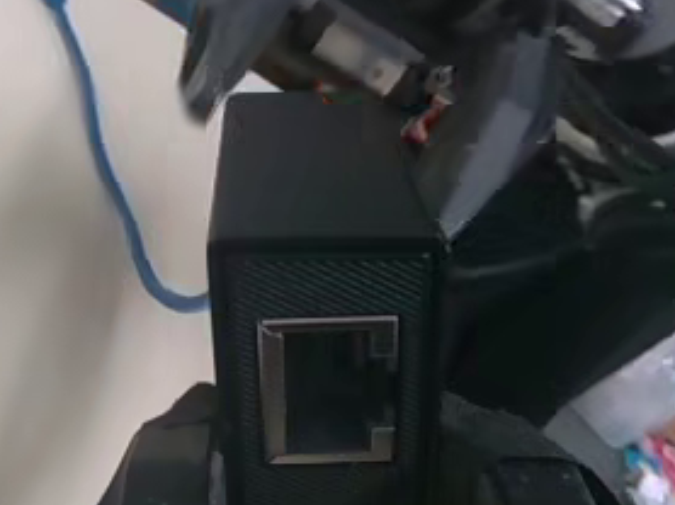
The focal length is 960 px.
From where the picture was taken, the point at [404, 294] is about 0.083 m away.
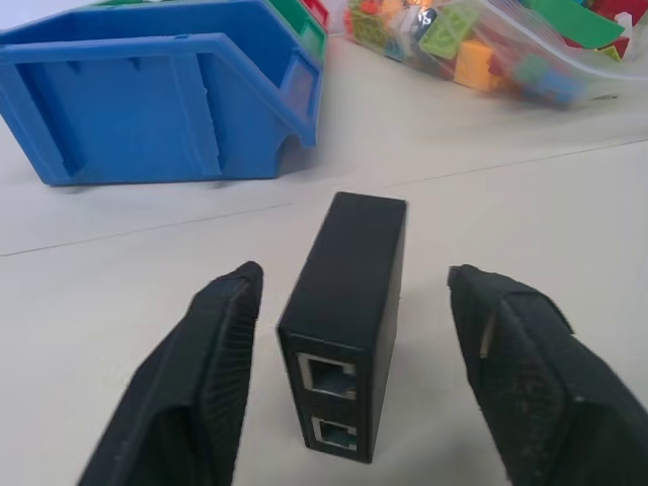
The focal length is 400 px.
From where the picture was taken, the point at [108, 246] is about 0.195 m away.
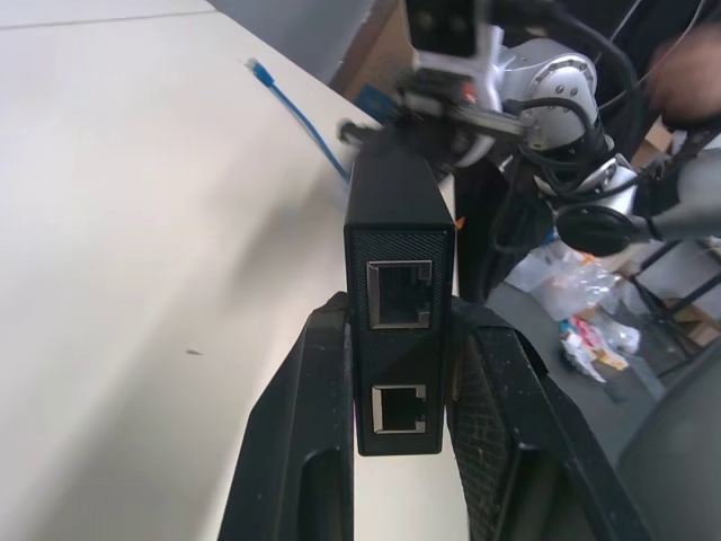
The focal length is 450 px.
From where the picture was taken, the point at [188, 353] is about 0.217 m away.
